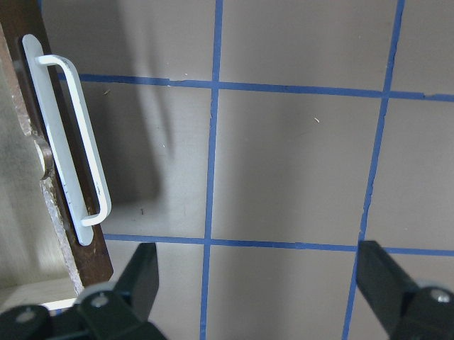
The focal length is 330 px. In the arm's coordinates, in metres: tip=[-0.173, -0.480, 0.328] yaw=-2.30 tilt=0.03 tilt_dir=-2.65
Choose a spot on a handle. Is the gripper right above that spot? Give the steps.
Handle: at (38, 61)
Going straight down, the gripper lands at: (240, 147)
Error right in the picture ≈ -0.185 m
Error up in the picture ≈ 0.106 m
Picture right, in the arm's axes = (cos(yaw), sin(yaw)) = (cos(-2.30), sin(-2.30)) = (-0.666, -0.746)
Picture up, in the arm's axes = (-sin(yaw), cos(yaw)) = (0.746, -0.666)
Move = error right × picture right + error up × picture up = -0.185 × (-0.666, -0.746) + 0.106 × (0.746, -0.666) = (0.202, 0.067) m
New position = tip + move = (-0.173, -0.480) + (0.202, 0.067) = (0.029, -0.413) m
Distance to move = √(0.202² + 0.067²) = 0.213 m
Lined up (within 0.02 m)? 0.213 ≥ 0.02, so no
